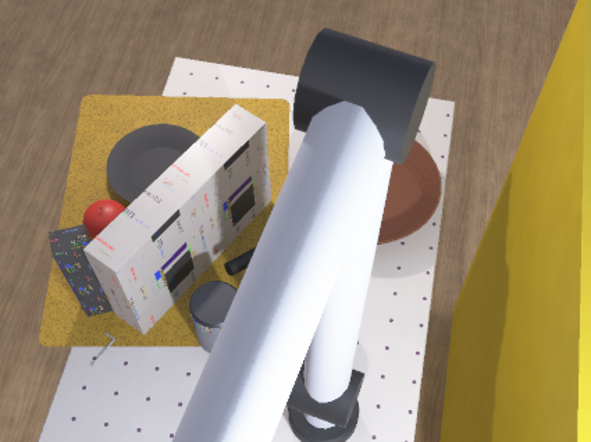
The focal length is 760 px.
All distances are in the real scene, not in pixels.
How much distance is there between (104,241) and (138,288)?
8.8cm

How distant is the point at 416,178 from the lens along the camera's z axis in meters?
1.308

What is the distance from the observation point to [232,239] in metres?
1.243

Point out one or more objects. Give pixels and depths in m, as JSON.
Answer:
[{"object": "box", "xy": [78, 268], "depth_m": 1.059}]

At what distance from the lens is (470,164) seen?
2362 mm

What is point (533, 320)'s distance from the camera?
1079mm

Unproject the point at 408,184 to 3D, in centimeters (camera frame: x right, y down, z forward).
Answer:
(19.4, -6.3, 130.2)

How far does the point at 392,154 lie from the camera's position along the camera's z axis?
55.0 cm

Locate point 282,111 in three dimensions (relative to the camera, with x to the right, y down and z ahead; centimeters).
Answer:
(-2.1, -19.5, 139.3)

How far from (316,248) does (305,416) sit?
0.601 meters

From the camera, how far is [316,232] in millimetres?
504

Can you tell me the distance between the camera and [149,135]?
4.417ft

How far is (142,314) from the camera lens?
43.93 inches
